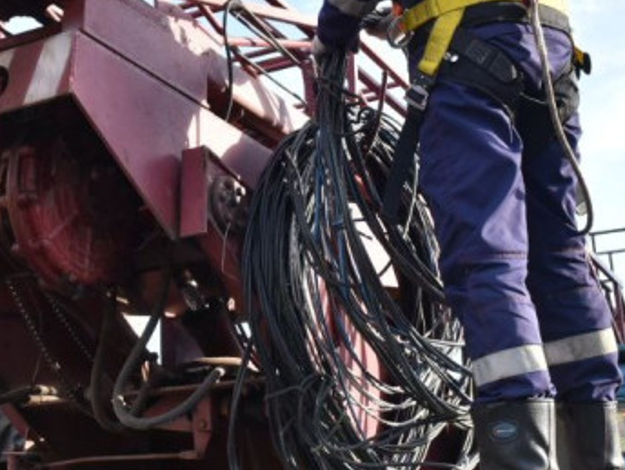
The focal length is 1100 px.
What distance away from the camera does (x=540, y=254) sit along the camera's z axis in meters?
3.10

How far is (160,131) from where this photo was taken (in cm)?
344

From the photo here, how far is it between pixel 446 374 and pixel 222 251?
79 centimetres

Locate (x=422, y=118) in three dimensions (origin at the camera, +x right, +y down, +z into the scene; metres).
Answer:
(0.29, -0.30, 2.87)

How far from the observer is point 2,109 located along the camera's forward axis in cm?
326

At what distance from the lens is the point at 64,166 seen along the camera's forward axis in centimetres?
347

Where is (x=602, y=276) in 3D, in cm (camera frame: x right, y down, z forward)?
(153, 22, 593)

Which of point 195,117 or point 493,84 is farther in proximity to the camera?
point 195,117

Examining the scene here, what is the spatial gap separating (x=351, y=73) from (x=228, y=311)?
104 centimetres

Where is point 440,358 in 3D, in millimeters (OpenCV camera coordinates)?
(386, 371, 3394)

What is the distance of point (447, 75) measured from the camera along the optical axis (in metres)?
2.73

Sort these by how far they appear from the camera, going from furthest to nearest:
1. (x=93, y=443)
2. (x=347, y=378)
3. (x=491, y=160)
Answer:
(x=93, y=443), (x=347, y=378), (x=491, y=160)

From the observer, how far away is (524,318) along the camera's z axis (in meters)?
2.56

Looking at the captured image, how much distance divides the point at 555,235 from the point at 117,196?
146 centimetres

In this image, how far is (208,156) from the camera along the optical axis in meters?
3.51

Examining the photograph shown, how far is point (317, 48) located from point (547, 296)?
3.11 feet

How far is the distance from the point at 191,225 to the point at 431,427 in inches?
40.5

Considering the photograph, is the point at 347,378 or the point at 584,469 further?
the point at 347,378

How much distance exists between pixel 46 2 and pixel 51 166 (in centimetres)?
51

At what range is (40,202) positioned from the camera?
3369mm

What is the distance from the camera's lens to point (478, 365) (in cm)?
256

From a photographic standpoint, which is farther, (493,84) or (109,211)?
(109,211)

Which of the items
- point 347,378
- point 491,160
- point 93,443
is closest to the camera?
point 491,160
